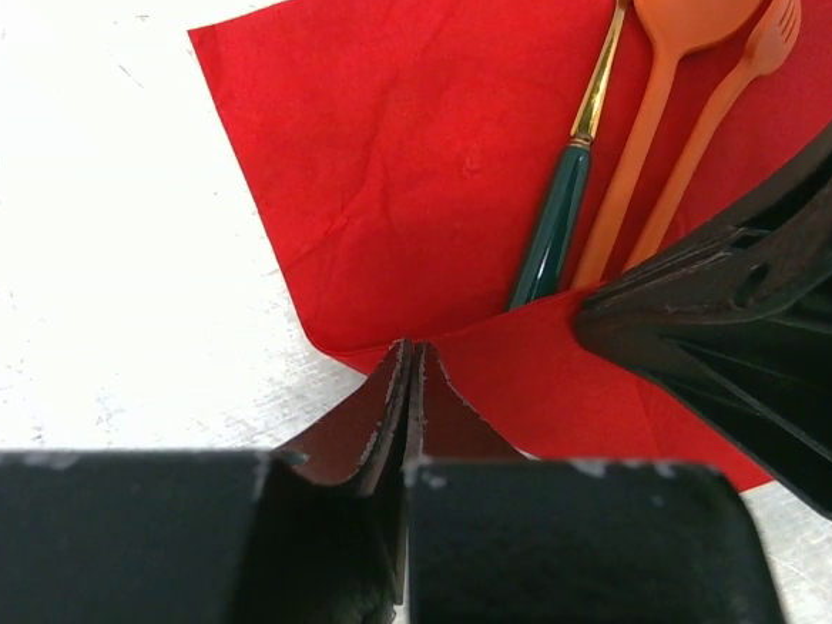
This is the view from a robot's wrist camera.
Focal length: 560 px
Q1. How far does the arm still need to advance before the fingertips are even with the paper napkin at (398, 154)? [millimetres] Use a full sentence.
A1. To be level with the paper napkin at (398, 154), the gripper must still advance 60 mm.

Q2. Is the gripper going to be short of the orange fork at (727, 97) even after moving 200 mm in the direction it points? Write 1 for yes and 0 for no.
A2. 0

Q3. From fingertips to the orange spoon at (656, 97), what's the distance? [millimetres] Use a full sentence.
A3. The distance from the fingertips to the orange spoon at (656, 97) is 109 mm.

Q4. Check whether the end effector's approach axis comes within 33 mm of the paper napkin at (398, 154). Write 1 for yes and 0 for no.
A4. 1

Q5. What's the lateral misalignment of the orange fork at (727, 97) relative to the jaws? [millimetres] Use a full sentence.
A5. The arm's lateral step to align the jaws with the orange fork at (727, 97) is 96 mm to the right.

